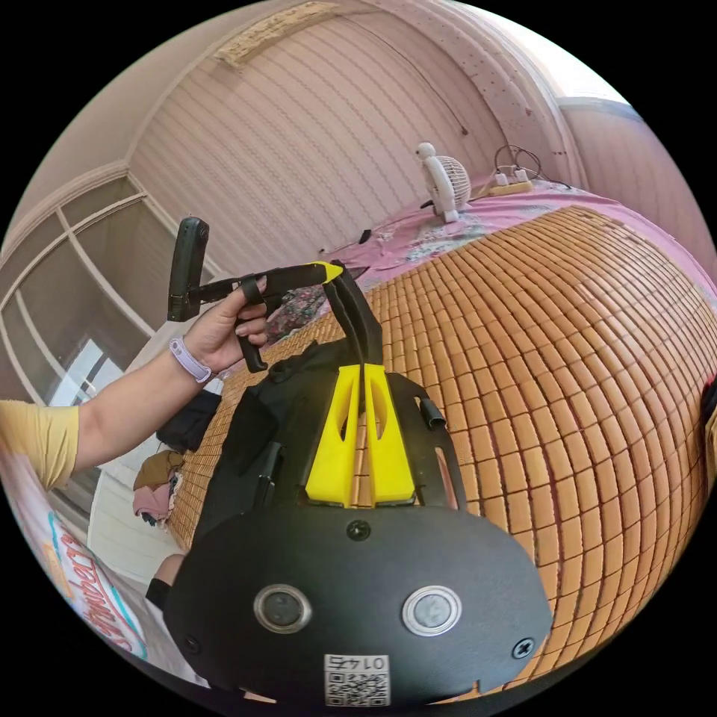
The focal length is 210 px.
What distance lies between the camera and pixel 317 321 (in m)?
0.680

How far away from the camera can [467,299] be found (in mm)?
337

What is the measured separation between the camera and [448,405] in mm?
242

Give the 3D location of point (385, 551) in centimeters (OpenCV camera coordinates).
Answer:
(0.6, 4.5, 3.8)

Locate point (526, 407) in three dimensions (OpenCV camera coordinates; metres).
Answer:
(0.179, 0.046, 0.178)

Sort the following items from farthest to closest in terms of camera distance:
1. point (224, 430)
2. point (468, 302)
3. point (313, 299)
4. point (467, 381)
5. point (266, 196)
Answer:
1. point (266, 196)
2. point (313, 299)
3. point (224, 430)
4. point (468, 302)
5. point (467, 381)

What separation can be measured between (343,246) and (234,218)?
1003mm

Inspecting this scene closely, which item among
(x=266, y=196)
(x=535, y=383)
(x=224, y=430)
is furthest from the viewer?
(x=266, y=196)

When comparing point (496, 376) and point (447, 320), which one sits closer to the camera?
point (496, 376)

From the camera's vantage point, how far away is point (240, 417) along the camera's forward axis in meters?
0.547

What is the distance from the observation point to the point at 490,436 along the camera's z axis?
18.7cm

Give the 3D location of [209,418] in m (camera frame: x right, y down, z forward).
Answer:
(-0.650, 0.234, 0.753)

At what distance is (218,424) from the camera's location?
2.174 feet

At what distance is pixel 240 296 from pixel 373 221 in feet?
4.943

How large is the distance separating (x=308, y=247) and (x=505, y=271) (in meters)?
1.575

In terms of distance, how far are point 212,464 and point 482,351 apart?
745mm

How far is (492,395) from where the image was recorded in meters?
0.214

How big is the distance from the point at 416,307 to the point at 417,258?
25.8 cm

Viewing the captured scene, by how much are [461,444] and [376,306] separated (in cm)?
38.7

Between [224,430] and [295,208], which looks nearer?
[224,430]

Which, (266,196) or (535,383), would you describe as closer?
(535,383)

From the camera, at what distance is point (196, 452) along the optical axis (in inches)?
25.74

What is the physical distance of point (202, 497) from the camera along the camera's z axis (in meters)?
0.424
